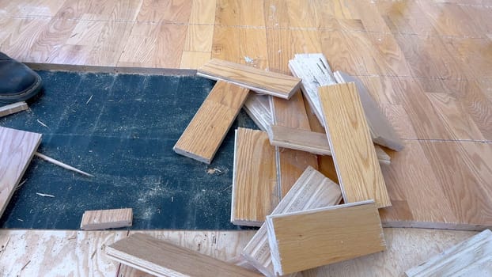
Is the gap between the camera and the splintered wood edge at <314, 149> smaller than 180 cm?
yes
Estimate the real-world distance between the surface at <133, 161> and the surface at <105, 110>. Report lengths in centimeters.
15.3
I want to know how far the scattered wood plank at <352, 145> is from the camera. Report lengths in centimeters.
72.6
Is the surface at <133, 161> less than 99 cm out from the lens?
yes
